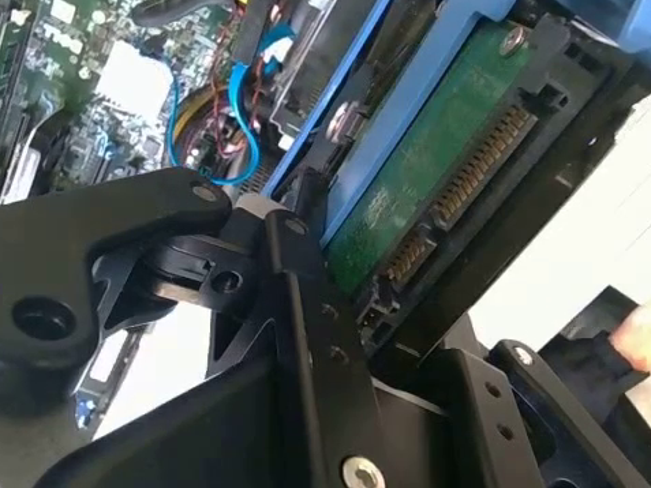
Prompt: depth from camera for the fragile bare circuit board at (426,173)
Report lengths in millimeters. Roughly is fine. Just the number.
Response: 107

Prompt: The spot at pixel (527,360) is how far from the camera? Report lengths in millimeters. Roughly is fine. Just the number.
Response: 118

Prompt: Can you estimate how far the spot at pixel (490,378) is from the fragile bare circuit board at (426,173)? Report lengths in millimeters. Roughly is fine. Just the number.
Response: 41

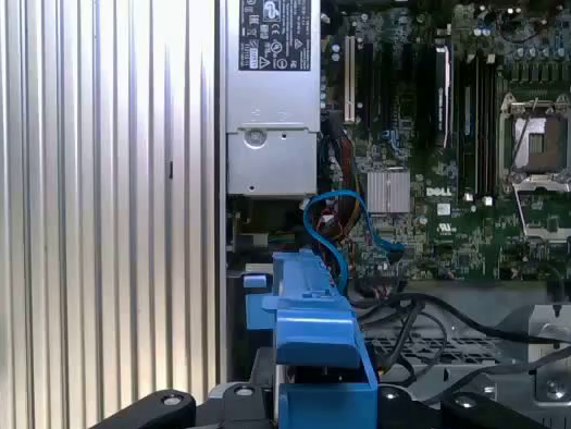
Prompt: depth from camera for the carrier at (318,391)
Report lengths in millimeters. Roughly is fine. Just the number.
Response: 100

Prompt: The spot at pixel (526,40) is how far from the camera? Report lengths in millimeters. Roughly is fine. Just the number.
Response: 451

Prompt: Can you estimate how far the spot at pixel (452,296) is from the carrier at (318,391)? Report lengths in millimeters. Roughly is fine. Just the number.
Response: 409

